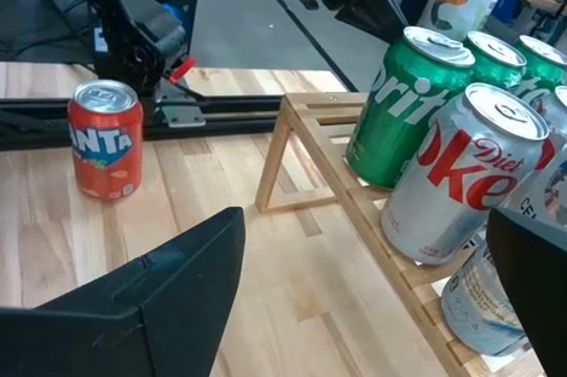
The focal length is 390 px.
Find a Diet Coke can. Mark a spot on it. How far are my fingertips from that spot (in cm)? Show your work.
Where the fingertips would meet: at (377, 227), depth ~ 10.9 cm
Diet Coke can: at (469, 164), depth ~ 22.4 cm
Forward = object depth - fingertip depth = 22.4 - 10.9 = 11.5 cm
Right of the fingertips ~ 6.4 cm
Down from the fingertips ~ -1.6 cm
Straight-line distance = sqrt(forward**2 + right**2 + down**2) = sqrt(11.5**2 + 6.4**2 + (-1.6)**2) = 13.3 cm
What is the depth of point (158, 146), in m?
0.515
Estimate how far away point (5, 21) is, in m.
1.749
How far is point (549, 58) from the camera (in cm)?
35.9
